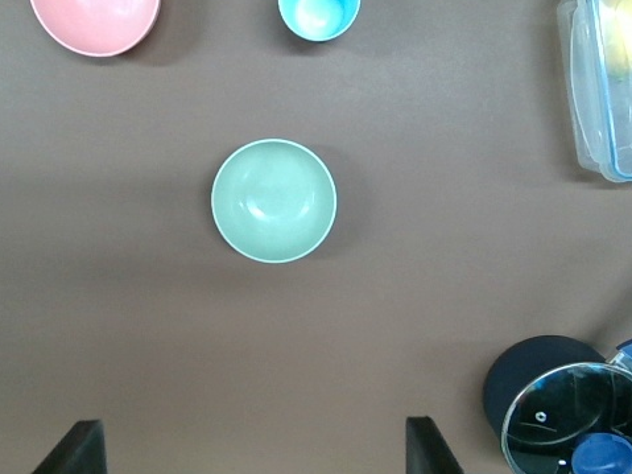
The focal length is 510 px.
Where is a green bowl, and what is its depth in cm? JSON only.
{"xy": [275, 196], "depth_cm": 59.1}
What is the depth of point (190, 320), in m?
0.642
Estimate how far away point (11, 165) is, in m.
0.612
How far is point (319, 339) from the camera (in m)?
0.640
